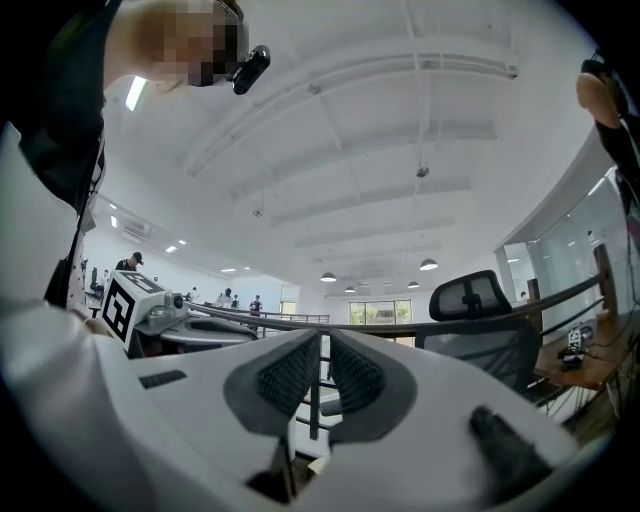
Relative to the camera, the surface at <392, 145> sits at a depth of 2.05 m.
In the real scene, the surface at <413, 222> and the surface at <347, 295> are separated by 3.94 m, point to point.
The surface at <410, 268> has a depth from the camera of 6.00 m.
As the crow flies, the surface at <426, 347> to the surface at <410, 268> is 6.37 m.
The surface at <392, 145> and the surface at <301, 242> sit about 4.17 m from each other.
